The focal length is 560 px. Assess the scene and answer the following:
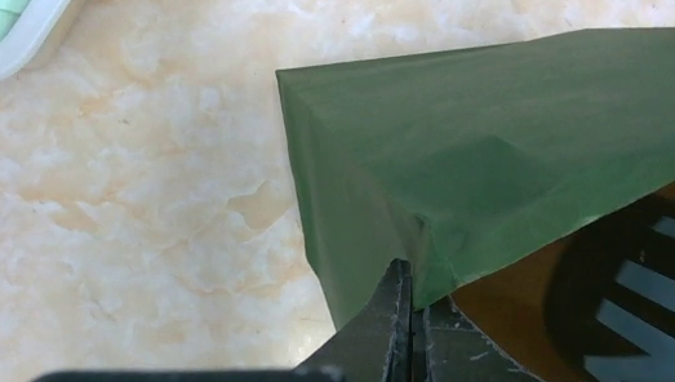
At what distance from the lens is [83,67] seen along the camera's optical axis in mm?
382

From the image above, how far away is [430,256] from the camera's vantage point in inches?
4.43

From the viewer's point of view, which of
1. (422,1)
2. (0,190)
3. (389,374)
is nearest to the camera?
(389,374)

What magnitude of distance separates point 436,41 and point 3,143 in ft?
0.962

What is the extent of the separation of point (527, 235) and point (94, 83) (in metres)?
0.342

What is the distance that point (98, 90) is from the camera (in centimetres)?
38.2

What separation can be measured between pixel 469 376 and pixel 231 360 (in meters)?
0.322

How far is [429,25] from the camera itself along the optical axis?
0.413 meters

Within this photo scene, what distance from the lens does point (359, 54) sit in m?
0.405

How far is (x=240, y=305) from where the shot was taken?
377 mm

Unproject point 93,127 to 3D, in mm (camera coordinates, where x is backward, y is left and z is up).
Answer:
(-379, 153, 41)

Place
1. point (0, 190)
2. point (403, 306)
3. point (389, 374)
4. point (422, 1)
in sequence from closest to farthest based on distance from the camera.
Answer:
point (389, 374) < point (403, 306) < point (0, 190) < point (422, 1)

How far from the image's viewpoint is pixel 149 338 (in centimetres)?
36.8

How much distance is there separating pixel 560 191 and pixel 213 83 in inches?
12.35

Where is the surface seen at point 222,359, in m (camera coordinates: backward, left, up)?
(-0.372, 0.073, -0.109)

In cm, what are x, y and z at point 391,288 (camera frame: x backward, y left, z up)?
(-12.0, -1.2, -2.1)

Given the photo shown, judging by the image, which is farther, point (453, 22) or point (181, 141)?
point (453, 22)

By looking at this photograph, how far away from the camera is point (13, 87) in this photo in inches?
14.81

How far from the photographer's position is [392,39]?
0.409m

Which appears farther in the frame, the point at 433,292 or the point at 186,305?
the point at 186,305

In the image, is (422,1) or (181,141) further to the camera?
(422,1)

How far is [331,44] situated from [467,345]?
34.3 centimetres

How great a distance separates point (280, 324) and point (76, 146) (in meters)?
0.172
